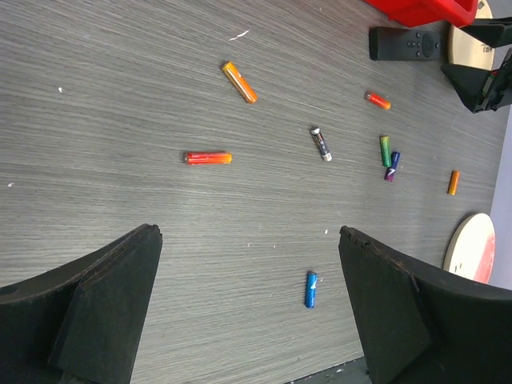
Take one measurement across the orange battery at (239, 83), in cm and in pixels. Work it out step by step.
Physical size ≈ 4.2 cm
Edge pixels: (225, 64), (254, 102)
Size in pixels = √((254 − 225)² + (102 − 64)²) = 48 px
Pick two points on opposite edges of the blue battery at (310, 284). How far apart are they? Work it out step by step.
Physical size ≈ 4.3 cm
Edge pixels: (309, 307), (312, 272)
Size in pixels = √((312 − 309)² + (307 − 272)²) = 35 px
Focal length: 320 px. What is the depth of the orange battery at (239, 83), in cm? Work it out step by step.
Distance = focal length × physical size ÷ size in pixels = 320 × 4.2 ÷ 48 = 28.0 cm
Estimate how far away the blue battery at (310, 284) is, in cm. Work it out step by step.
Distance = focal length × physical size ÷ size in pixels = 320 × 4.3 ÷ 35 = 39.3 cm
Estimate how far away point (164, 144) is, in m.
0.26
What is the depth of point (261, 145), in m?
0.32
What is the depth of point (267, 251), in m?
0.34
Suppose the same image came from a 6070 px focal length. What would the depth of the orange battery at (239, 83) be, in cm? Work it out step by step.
Distance = focal length × physical size ÷ size in pixels = 6070 × 4.2 ÷ 48 = 531.1 cm
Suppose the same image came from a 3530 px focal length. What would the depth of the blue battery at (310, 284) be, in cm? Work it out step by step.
Distance = focal length × physical size ÷ size in pixels = 3530 × 4.3 ÷ 35 = 433.7 cm
